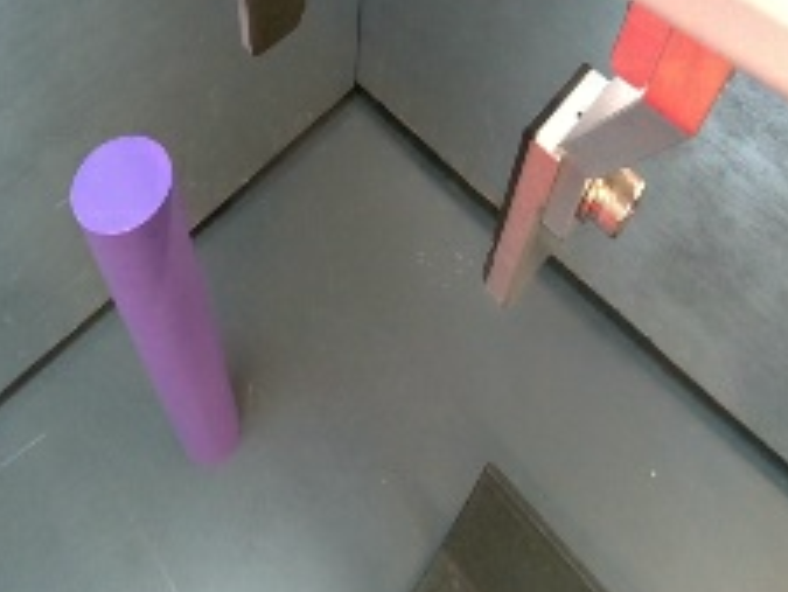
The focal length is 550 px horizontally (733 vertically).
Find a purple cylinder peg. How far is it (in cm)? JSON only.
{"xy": [124, 197], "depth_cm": 17.6}
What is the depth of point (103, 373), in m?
0.31
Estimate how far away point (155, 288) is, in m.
0.19
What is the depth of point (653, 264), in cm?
31.1
